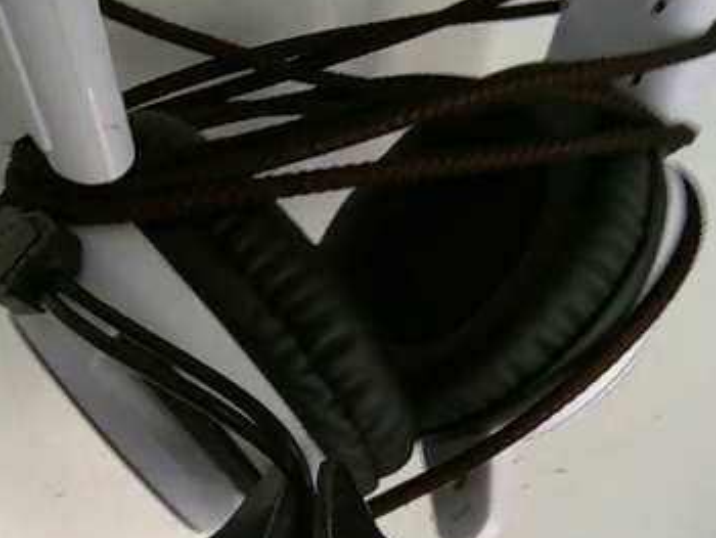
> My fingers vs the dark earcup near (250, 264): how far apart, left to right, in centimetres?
left: 1 cm
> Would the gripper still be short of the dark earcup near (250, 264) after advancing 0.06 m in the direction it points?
no
